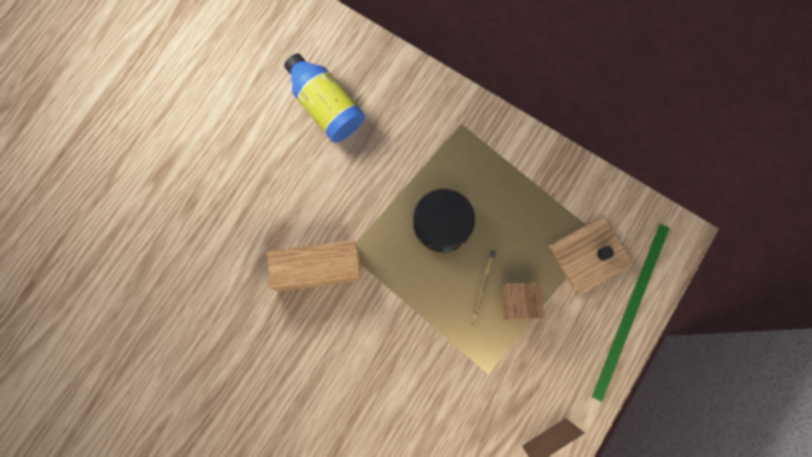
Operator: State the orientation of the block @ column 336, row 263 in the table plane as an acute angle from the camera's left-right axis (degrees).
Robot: 8°
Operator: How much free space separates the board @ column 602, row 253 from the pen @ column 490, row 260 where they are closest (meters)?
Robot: 0.075 metres
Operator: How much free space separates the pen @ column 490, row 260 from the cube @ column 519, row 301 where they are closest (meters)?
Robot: 0.021 metres
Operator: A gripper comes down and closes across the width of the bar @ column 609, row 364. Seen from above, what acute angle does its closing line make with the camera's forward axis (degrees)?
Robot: 65°
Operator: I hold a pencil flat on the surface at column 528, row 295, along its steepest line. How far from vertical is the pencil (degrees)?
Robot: 90°
